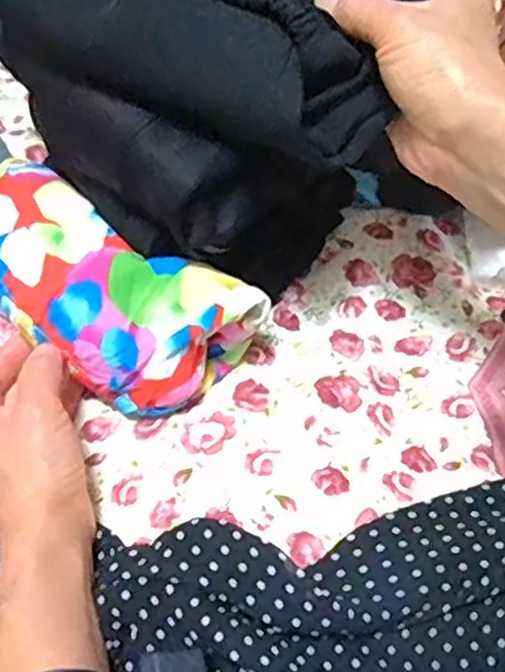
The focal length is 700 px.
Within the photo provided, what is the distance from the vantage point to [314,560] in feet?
1.216

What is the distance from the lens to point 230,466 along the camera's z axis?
40.0cm

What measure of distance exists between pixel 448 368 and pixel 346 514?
0.429ft

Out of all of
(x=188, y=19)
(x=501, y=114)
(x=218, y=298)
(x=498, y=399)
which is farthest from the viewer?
(x=498, y=399)

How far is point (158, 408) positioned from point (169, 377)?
0.027 metres

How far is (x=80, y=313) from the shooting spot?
407mm

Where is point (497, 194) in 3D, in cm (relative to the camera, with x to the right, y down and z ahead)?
(11.5, -6.6, 33.4)

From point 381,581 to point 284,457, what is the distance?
0.088 meters

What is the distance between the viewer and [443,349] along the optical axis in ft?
1.518

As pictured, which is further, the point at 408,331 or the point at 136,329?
the point at 408,331

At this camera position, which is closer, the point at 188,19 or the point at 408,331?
the point at 188,19

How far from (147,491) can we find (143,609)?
78 millimetres

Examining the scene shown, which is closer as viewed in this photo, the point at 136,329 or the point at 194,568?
the point at 194,568

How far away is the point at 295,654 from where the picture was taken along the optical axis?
1.077ft

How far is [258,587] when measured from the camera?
13.32 inches

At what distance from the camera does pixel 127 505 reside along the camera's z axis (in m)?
0.397

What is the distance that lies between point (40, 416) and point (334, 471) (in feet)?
0.543

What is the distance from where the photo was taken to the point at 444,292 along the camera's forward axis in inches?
19.26

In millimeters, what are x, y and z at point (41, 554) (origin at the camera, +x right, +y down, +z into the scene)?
(-102, 106, 334)

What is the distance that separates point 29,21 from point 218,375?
0.744 feet

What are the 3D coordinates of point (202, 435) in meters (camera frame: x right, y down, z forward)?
(-0.029, 0.059, 0.413)

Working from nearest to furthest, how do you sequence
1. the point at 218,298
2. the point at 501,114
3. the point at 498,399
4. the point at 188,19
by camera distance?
the point at 501,114 → the point at 188,19 → the point at 218,298 → the point at 498,399

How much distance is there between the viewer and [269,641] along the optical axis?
328mm
